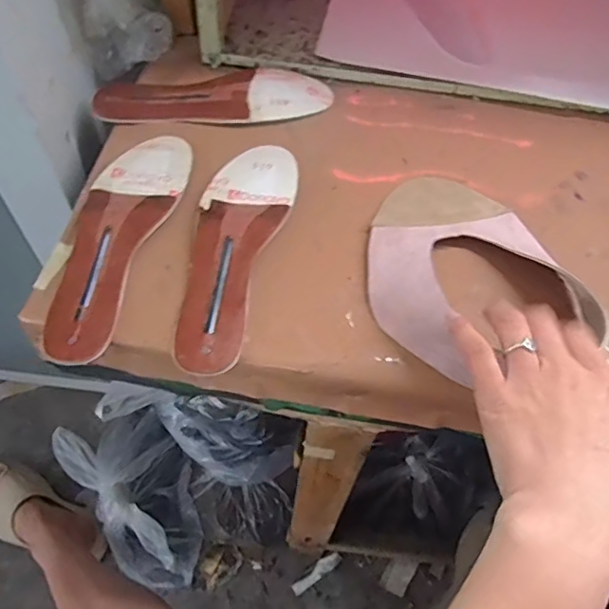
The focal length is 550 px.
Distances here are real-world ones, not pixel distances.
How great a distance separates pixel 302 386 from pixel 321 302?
0.226 ft

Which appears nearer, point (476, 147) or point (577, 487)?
point (577, 487)

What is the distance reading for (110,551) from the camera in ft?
2.93

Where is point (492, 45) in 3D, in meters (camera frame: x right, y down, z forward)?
(0.207, -0.285, 0.605)

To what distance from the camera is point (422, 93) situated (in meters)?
0.57

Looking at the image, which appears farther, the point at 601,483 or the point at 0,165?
the point at 0,165

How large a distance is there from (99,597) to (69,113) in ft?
2.03

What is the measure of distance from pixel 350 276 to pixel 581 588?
0.887ft

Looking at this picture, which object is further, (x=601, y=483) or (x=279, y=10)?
(x=279, y=10)

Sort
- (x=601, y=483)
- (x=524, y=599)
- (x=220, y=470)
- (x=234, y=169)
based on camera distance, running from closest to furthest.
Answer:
1. (x=524, y=599)
2. (x=601, y=483)
3. (x=234, y=169)
4. (x=220, y=470)

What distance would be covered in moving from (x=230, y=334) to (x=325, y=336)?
0.07 meters

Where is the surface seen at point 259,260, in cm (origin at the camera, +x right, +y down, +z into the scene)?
(-3.7, -3.6, 45.1)

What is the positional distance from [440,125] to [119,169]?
12.27 inches

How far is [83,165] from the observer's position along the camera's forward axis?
58.3 cm

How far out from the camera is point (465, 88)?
22.60 inches

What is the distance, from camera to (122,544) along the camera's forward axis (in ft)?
2.82

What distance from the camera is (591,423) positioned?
0.930ft

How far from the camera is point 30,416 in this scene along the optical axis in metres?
1.09

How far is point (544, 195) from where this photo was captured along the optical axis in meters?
0.51

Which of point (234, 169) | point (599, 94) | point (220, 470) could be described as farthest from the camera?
point (220, 470)

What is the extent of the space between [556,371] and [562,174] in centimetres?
29.2

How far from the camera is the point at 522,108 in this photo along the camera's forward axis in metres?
0.57

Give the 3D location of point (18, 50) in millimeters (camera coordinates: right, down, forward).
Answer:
(-234, -208, 450)
